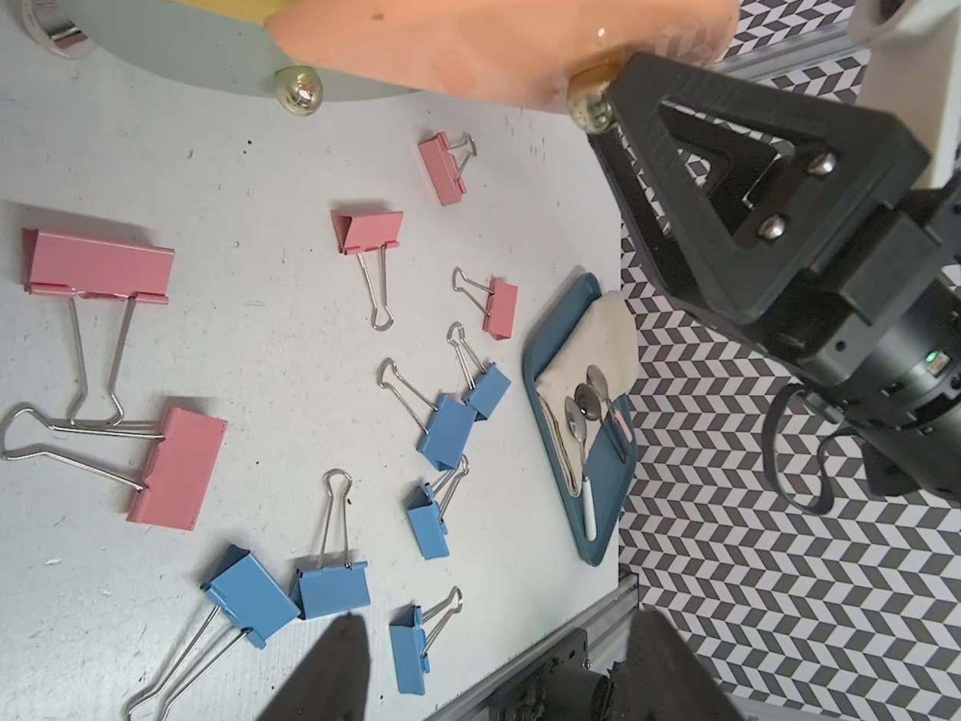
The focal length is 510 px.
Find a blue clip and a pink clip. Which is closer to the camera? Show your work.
Blue clip: pixel (412, 642), depth ~ 38.5 cm
Pink clip: pixel (89, 268), depth ~ 22.7 cm
Compare the depths: 22.7 < 38.5
Answer: pink clip
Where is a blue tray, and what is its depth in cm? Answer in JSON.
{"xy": [611, 473], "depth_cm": 73.7}
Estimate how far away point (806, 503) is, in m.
0.71
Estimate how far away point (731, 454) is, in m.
0.77
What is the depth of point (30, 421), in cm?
21.7
